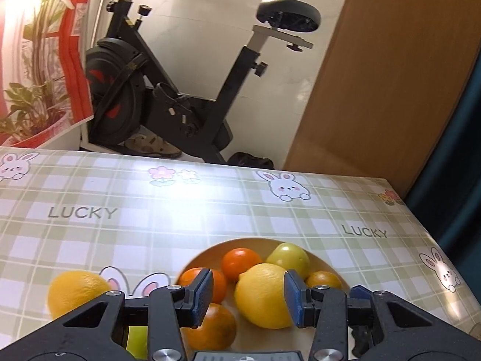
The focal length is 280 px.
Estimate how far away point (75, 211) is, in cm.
29.0
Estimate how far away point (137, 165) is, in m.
0.39
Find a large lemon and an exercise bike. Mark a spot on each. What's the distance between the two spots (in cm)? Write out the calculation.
Large lemon: pixel (260, 301), depth ~ 21.8 cm
Exercise bike: pixel (125, 103), depth ~ 97.6 cm
Difference in the image plane ~ 71.3 cm
Depth difference = 97.6 - 21.8 = 75.8 cm
Straight-line distance = sqrt(difference in the image plane**2 + depth difference**2) = sqrt(71.3**2 + 75.8**2) = 104.1 cm
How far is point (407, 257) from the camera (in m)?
0.38
